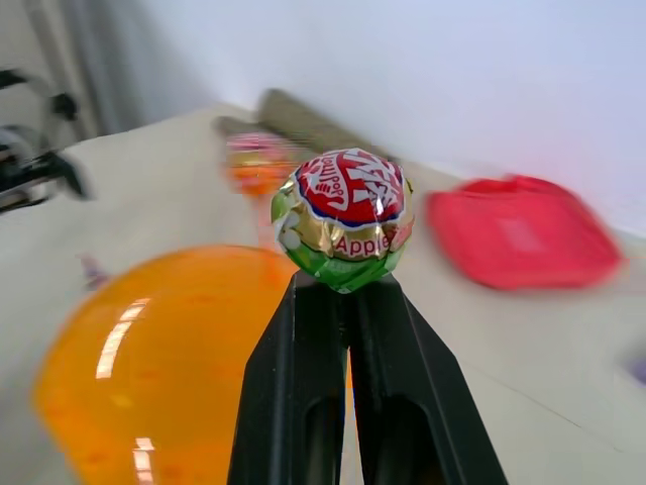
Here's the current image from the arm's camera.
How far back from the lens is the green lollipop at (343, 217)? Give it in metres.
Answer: Close to 0.068 m.
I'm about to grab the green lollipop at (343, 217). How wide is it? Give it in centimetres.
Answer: Best guess: 2.6 cm.
